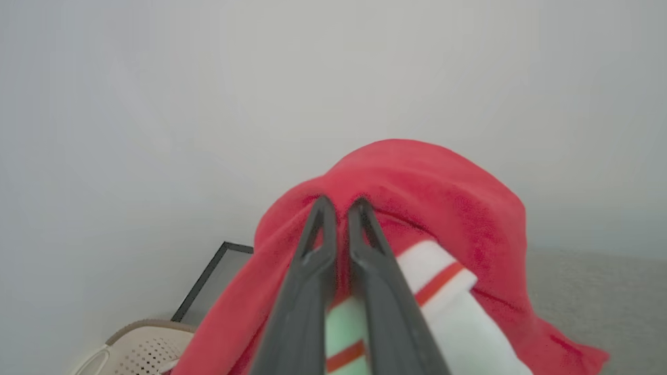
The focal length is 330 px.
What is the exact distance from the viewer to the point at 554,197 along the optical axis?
0.42 m

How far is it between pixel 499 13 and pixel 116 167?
61.3 cm

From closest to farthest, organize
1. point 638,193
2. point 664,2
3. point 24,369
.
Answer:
point 664,2 < point 638,193 < point 24,369

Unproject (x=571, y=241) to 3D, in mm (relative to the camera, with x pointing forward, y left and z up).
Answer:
(456, -330, -76)

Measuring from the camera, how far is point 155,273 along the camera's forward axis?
27.82 inches

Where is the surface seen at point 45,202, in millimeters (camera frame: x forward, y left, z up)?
(486, 421, -23)

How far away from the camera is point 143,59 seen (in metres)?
0.54

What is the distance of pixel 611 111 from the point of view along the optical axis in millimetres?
328

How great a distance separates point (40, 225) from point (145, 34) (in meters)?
0.32

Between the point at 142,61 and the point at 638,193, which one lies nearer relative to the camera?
the point at 638,193

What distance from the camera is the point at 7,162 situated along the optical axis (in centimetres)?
43.0

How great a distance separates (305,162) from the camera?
0.55 meters

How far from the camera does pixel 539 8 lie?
0.952 feet

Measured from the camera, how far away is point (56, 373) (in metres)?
0.56

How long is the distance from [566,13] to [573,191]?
221 mm

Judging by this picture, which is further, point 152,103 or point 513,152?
point 152,103

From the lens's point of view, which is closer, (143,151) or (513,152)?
(513,152)

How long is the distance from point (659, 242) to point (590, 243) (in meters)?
0.08

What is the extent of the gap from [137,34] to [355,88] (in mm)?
362

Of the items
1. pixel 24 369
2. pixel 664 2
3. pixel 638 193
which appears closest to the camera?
pixel 664 2

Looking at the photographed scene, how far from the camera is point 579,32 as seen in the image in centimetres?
29.1

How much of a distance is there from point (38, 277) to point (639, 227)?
0.83 metres

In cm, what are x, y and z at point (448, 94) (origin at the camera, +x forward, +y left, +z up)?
(38.2, -13.5, 10.9)
